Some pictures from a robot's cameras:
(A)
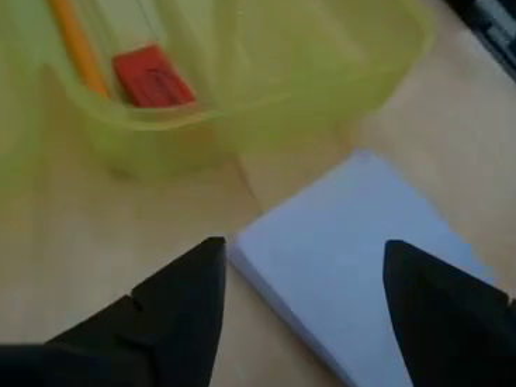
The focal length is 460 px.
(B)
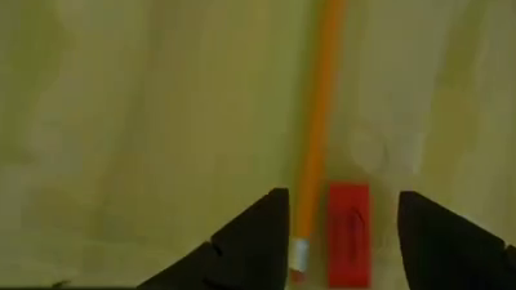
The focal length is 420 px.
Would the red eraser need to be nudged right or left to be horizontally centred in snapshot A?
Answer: right
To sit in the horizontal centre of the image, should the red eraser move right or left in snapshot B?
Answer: left
